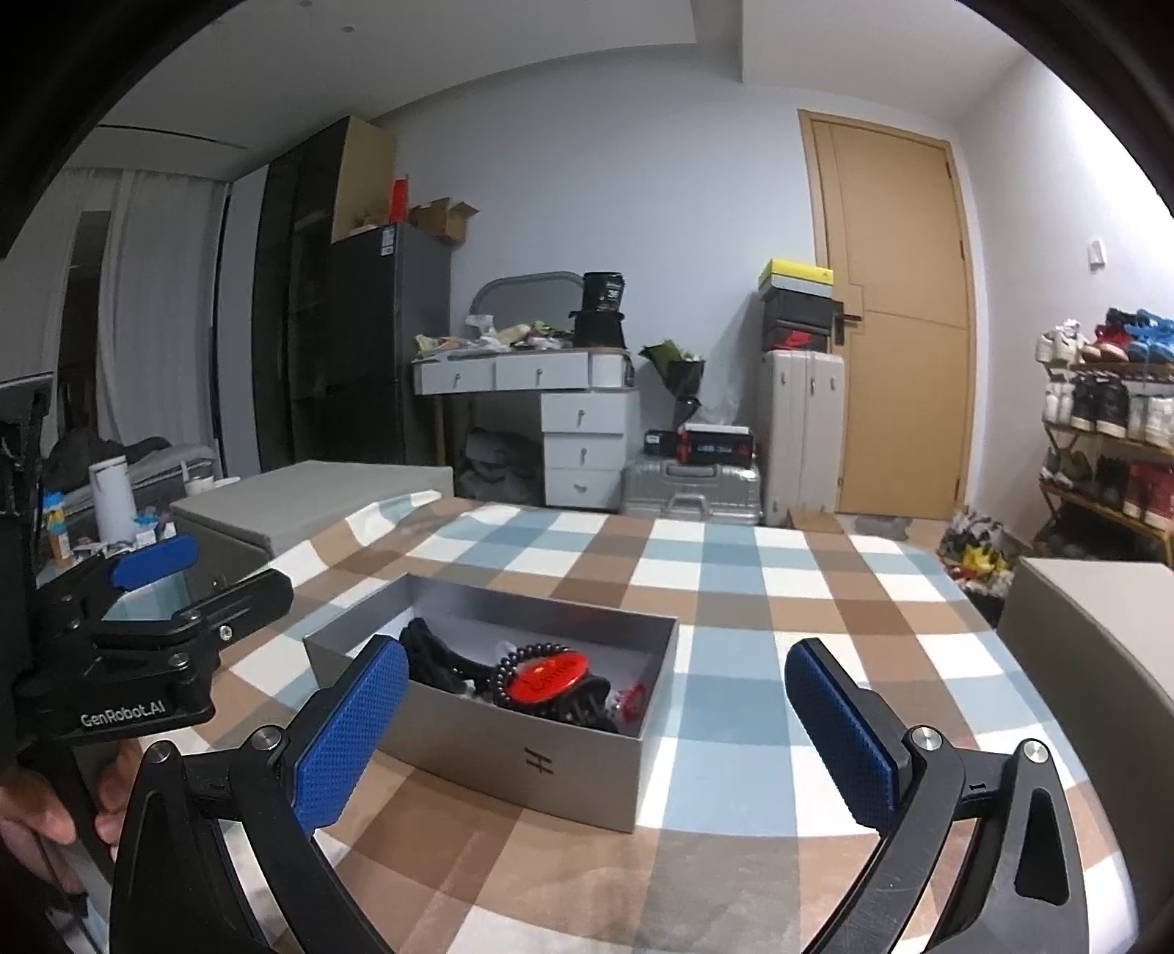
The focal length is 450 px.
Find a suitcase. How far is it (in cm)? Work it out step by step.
Pixel: (658, 488)
Opposite edges: (622, 485), (760, 495)
Size in the image = √((760 - 622)² + (495 - 485)²) = 138 px
True size ≈ 46.1 cm
Distance from the camera = focal length × true size / size in the image = 450 × 46.1 / 138 = 150.3 cm
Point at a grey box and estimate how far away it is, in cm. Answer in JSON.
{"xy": [588, 776], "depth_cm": 15.8}
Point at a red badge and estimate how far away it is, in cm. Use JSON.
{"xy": [548, 677], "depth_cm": 21.1}
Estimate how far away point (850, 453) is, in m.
1.967
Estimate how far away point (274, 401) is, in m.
2.146
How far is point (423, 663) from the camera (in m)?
0.239
